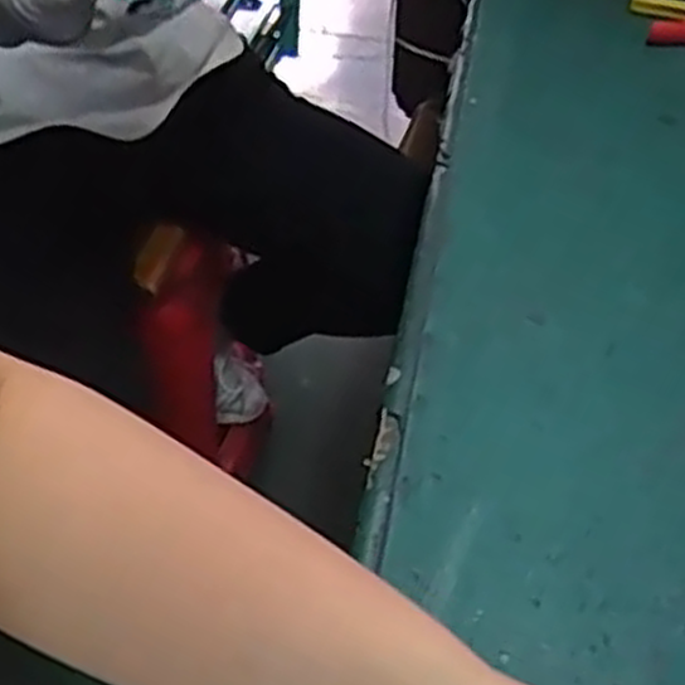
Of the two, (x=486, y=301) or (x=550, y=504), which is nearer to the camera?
(x=550, y=504)

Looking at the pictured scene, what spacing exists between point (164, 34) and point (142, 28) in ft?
0.109

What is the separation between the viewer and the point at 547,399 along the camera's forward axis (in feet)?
1.842

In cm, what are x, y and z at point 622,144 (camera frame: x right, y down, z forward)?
(23.9, -16.8, 82.1)

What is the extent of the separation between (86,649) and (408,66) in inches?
67.34

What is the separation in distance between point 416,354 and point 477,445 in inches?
2.95

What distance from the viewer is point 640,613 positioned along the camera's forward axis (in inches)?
17.86

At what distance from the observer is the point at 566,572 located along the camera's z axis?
1.544 ft

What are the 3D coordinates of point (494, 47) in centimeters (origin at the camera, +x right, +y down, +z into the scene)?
(15.1, -29.2, 96.7)

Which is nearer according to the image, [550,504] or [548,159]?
[550,504]

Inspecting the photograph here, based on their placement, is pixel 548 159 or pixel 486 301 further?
pixel 548 159

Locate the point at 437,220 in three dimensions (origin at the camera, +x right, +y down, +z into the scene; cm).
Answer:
(7.0, -8.8, 70.4)

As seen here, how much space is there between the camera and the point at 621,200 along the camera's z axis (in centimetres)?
76.4

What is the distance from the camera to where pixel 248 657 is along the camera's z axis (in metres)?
0.300

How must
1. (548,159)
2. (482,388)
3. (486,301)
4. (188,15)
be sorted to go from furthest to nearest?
(188,15), (548,159), (486,301), (482,388)

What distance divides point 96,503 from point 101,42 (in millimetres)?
704

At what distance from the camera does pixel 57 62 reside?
3.011ft

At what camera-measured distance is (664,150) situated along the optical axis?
81.3cm

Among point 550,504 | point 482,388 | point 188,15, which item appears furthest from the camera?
point 188,15

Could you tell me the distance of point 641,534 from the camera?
0.489 meters

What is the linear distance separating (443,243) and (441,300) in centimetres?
6.5

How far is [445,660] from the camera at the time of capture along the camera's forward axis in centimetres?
28.3

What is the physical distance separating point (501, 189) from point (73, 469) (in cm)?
51.3
